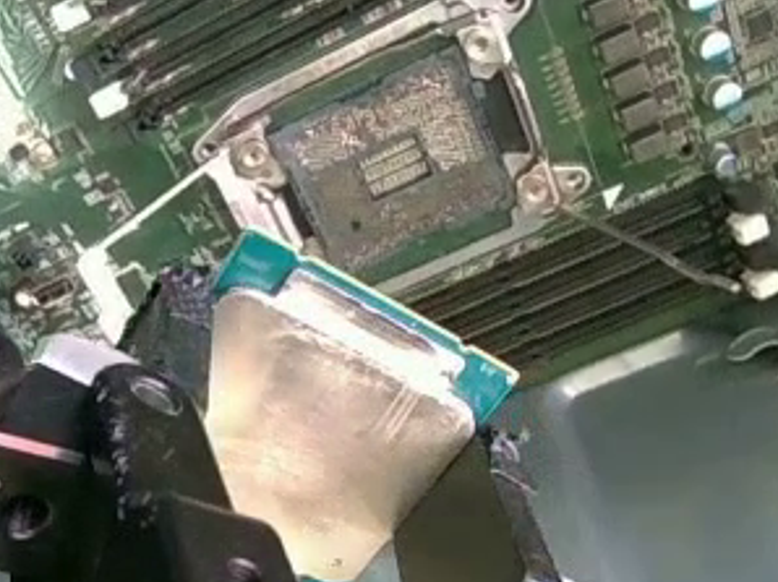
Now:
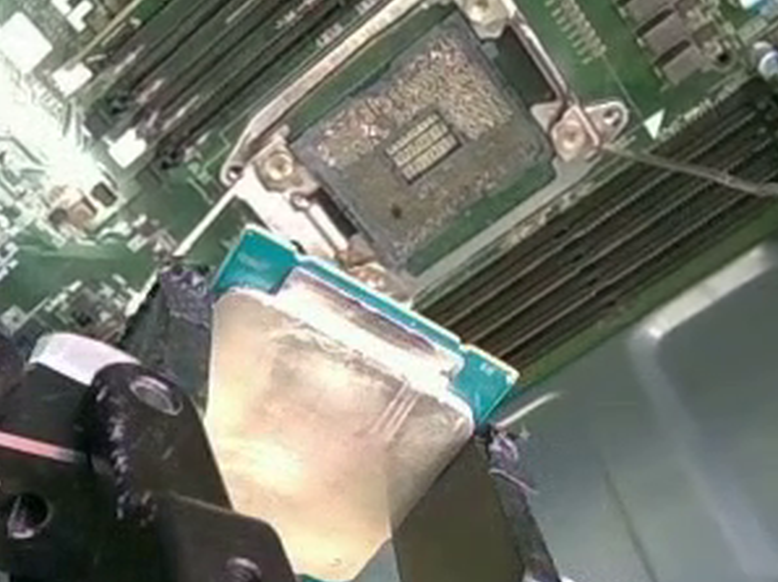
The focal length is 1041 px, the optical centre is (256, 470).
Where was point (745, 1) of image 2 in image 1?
[717, 101]
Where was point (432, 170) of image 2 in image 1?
[398, 192]
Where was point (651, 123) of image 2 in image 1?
[608, 195]
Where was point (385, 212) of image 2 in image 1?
[344, 222]
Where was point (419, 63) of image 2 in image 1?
[409, 86]
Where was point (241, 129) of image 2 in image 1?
[223, 108]
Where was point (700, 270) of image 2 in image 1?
[622, 342]
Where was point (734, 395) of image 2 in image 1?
[635, 465]
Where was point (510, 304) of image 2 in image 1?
hidden
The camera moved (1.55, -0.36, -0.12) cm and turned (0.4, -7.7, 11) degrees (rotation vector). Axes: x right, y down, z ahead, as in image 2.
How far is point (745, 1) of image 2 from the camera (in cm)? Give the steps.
In image 1: (717, 101)
Lens distortion: small
Without the rotation = (717, 101) rotated by (-0.4, 7.7, -11) degrees = (807, -16)
Disparity in x = 807 - 745 = 62 px
Pixels from centre = 807 - 256 = 551 px
Depth = (focal length · move right - pixels from centre · move ahead) / disparity = (1041 · 1.55 - 551 · (-0.12)) / 62 = (1613.55 - (-66.12)) / 62 = 1679.67 / 62 = 27.1 cm
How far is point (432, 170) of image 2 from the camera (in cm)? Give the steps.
In image 1: (398, 192)
Lens distortion: small
Without the rotation = (398, 192) rotated by (-0.4, 7.7, -11) degrees = (486, 157)
Disparity in x = 486 - 432 = 54 px
Pixels from centre = 486 - 256 = 230 px
Depth = (focal length · move right - pixels from centre · move ahead) / disparity = (1041 · 1.55 - 230 · (-0.12)) / 54 = (1613.55 - (-27.6)) / 54 = 1641.15 / 54 = 30.4 cm
